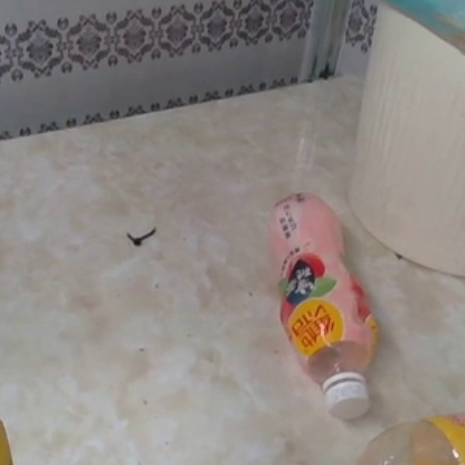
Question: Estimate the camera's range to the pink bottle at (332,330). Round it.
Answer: Around 44 centimetres.

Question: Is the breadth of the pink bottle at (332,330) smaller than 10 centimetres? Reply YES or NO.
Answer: YES.

